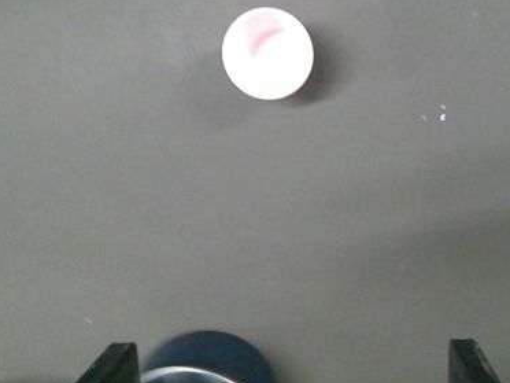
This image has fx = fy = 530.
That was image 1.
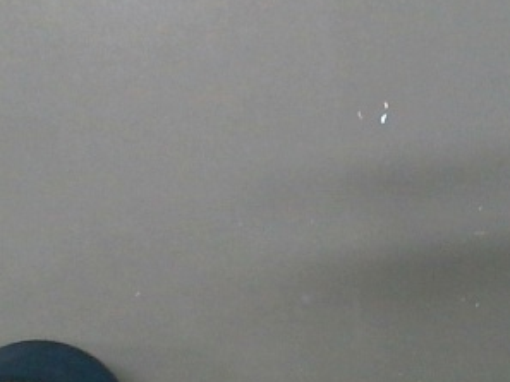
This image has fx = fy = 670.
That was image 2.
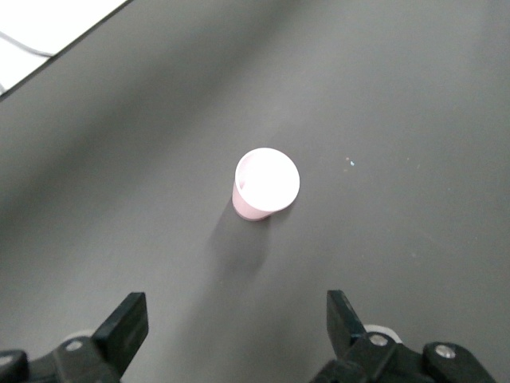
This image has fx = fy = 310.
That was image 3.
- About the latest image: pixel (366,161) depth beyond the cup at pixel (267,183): 112 millimetres
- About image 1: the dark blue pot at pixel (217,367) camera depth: 540 millimetres
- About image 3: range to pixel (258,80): 494 millimetres
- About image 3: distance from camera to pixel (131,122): 418 millimetres
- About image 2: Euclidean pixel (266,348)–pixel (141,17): 294 millimetres
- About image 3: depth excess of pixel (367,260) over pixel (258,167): 60 millimetres
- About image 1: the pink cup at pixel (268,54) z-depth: 482 millimetres
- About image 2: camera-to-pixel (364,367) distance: 579 millimetres
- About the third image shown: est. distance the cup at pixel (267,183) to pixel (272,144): 100 millimetres
